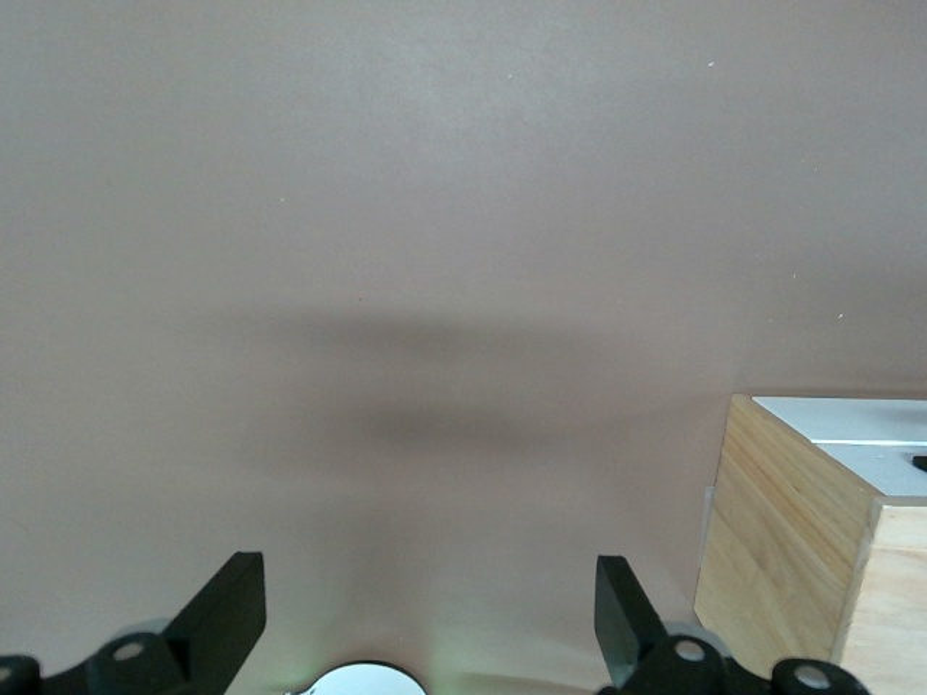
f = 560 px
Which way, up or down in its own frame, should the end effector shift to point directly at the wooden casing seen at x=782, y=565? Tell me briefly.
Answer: It's down in the gripper's frame.
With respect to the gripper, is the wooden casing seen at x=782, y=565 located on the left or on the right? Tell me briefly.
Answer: I'm going with right.
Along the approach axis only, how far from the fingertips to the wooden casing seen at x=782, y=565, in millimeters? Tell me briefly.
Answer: It's 286 millimeters.
